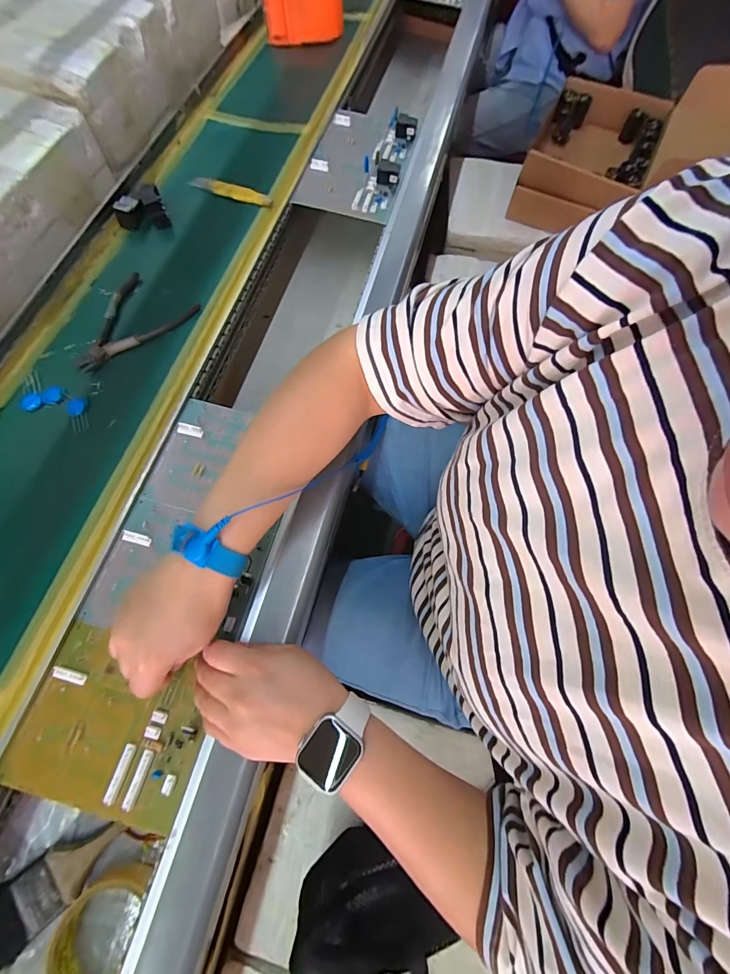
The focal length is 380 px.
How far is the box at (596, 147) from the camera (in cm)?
87.4
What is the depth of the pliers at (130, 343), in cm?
45.5
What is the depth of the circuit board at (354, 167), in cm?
59.0
